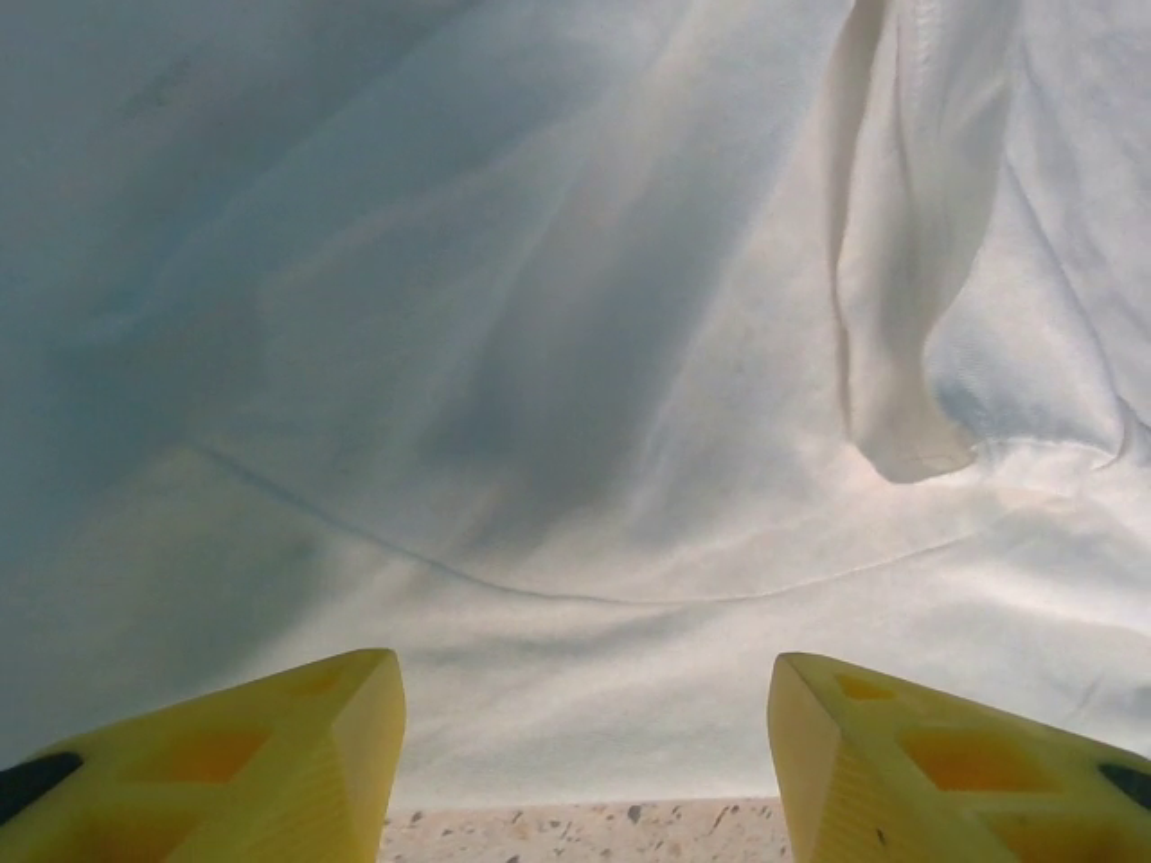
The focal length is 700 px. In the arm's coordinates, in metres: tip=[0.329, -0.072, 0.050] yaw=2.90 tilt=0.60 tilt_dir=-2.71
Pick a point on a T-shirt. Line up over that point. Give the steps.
T-shirt: pixel (576, 414)
Spot straight below the gripper: (485, 597)
Gap right in the picture ≈ 0.018 m
Gap up in the picture ≈ 0.032 m
Picture right, in the arm's axes = (cos(yaw), sin(yaw)) = (cos(2.90), sin(2.90)) = (-0.971, 0.239)
Picture up, in the arm's axes = (-sin(yaw), cos(yaw)) = (-0.239, -0.971)
Move = gap right * picture right + gap up * picture up = 0.018 * (-0.971, 0.239) + 0.032 * (-0.239, -0.971) = (-0.025, -0.027) m
Goal = tip + move = (0.329, -0.072) + (-0.025, -0.027) = (0.304, -0.099) m
Distance to move = sqrt((-0.025)^2 + (-0.027)^2) = 0.037 m
Lined up already (within 0.02 m)? 0.037 >= 0.02, so no
